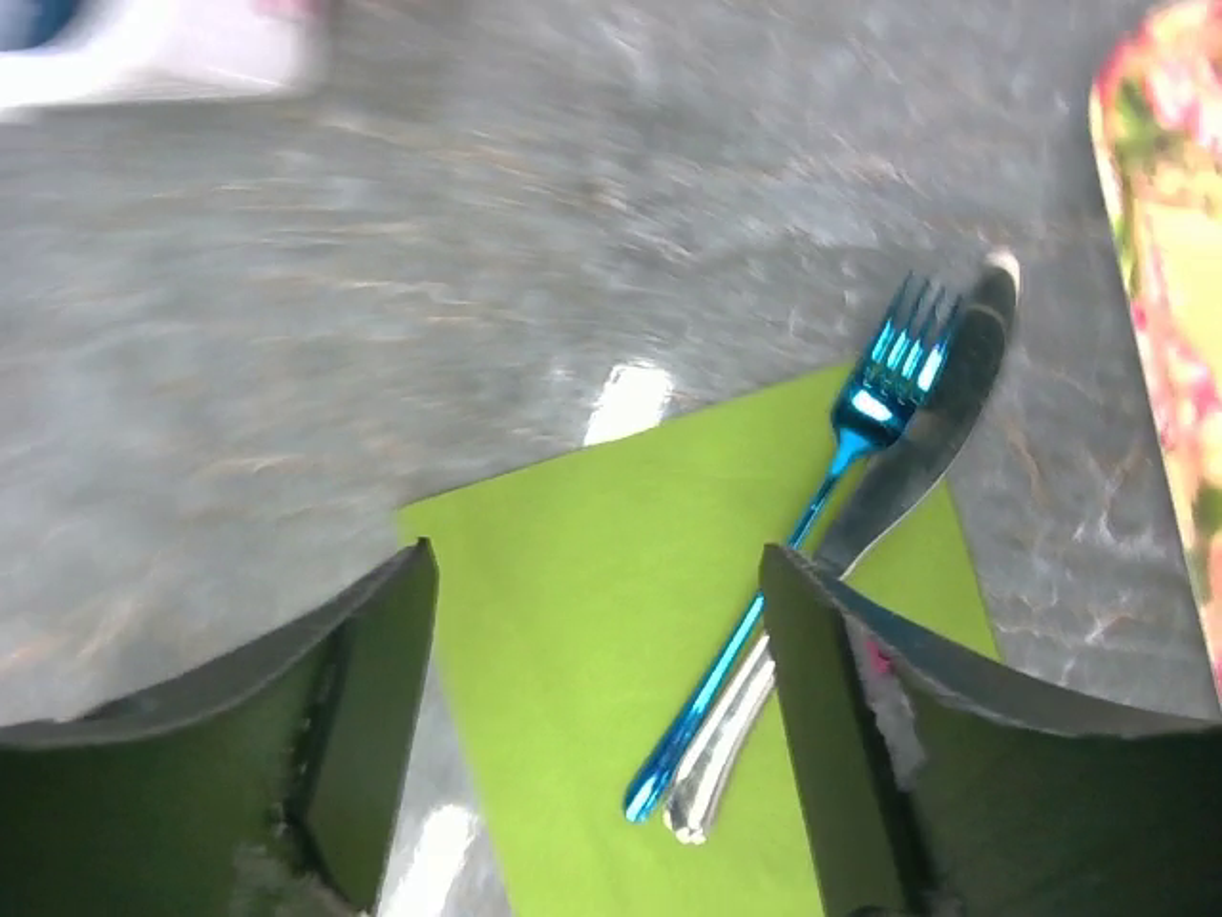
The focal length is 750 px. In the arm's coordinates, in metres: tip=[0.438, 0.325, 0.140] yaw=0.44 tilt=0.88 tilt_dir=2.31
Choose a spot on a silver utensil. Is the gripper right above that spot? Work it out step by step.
Silver utensil: at (905, 472)
Where the gripper would land: (716, 507)
Offset right in the image ≈ 0.064 m
Offset up in the image ≈ 0.013 m
Image right, in the arm's axes = (cos(yaw), sin(yaw)) = (cos(0.44), sin(0.44)) = (0.905, 0.426)
Image up, in the arm's axes = (-sin(yaw), cos(yaw)) = (-0.426, 0.905)
Move = offset right × image right + offset up × image up = 0.064 × (0.905, 0.426) + 0.013 × (-0.426, 0.905) = (0.052, 0.039) m
Target = tip + move = (0.438, 0.325) + (0.052, 0.039) = (0.490, 0.364) m
Length of the move = √(0.052² + 0.039²) = 0.065 m
Lined up (within 0.02 m)? 0.065 ≥ 0.02, so no
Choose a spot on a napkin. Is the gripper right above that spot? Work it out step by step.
Napkin: at (600, 564)
Where the gripper would land: (716, 507)
Offset right in the image ≈ -0.044 m
Offset up in the image ≈ -0.023 m
Image right, in the arm's axes = (cos(yaw), sin(yaw)) = (cos(0.44), sin(0.44)) = (0.905, 0.426)
Image up, in the arm's axes = (-sin(yaw), cos(yaw)) = (-0.426, 0.905)
Move = offset right × image right + offset up × image up = -0.044 × (0.905, 0.426) + (-0.023) × (-0.426, 0.905) = (-0.030, -0.040) m
Target = tip + move = (0.438, 0.325) + (-0.030, -0.040) = (0.408, 0.285) m
Length of the move = √((-0.030)² + (-0.040)²) = 0.050 m
Lined up (within 0.02 m)? 0.050 ≥ 0.02, so no
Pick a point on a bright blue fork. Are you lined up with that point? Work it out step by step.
Bright blue fork: at (898, 371)
Where the gripper would land: (716, 507)
Offset right in the image ≈ 0.060 m
Offset up in the image ≈ 0.046 m
Image right, in the arm's axes = (cos(yaw), sin(yaw)) = (cos(0.44), sin(0.44)) = (0.905, 0.426)
Image up, in the arm's axes = (-sin(yaw), cos(yaw)) = (-0.426, 0.905)
Move = offset right × image right + offset up × image up = 0.060 × (0.905, 0.426) + 0.046 × (-0.426, 0.905) = (0.035, 0.067) m
Target = tip + move = (0.438, 0.325) + (0.035, 0.067) = (0.473, 0.392) m
Length of the move = √(0.035² + 0.067²) = 0.076 m
Lined up (within 0.02 m)? 0.076 ≥ 0.02, so no
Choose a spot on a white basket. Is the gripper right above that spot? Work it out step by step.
White basket: at (125, 48)
Where the gripper would land: (716, 507)
Offset right in the image ≈ -0.148 m
Offset up in the image ≈ 0.135 m
Image right, in the arm's axes = (cos(yaw), sin(yaw)) = (cos(0.44), sin(0.44)) = (0.905, 0.426)
Image up, in the arm's axes = (-sin(yaw), cos(yaw)) = (-0.426, 0.905)
Move = offset right × image right + offset up × image up = -0.148 × (0.905, 0.426) + 0.135 × (-0.426, 0.905) = (-0.191, 0.059) m
Target = tip + move = (0.438, 0.325) + (-0.191, 0.059) = (0.247, 0.384) m
Length of the move = √((-0.191)² + 0.059²) = 0.200 m
Lined up (within 0.02 m)? 0.200 ≥ 0.02, so no
